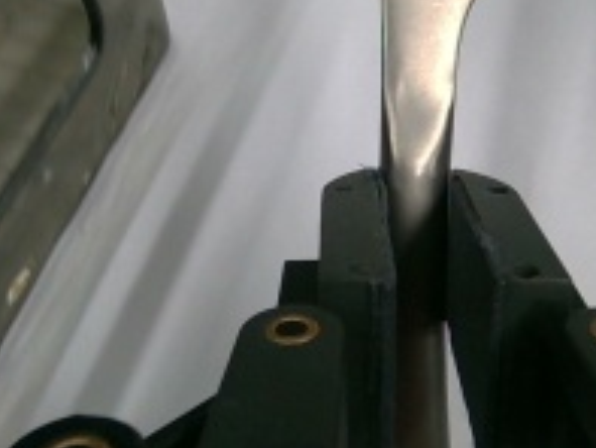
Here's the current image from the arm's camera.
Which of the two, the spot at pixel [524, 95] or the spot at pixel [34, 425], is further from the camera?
the spot at pixel [524, 95]
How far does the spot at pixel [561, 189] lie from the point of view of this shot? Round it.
18 centimetres
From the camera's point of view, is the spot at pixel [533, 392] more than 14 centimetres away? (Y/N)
N
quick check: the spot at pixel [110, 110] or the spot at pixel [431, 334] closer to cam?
the spot at pixel [431, 334]
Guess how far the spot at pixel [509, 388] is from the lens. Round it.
8 centimetres
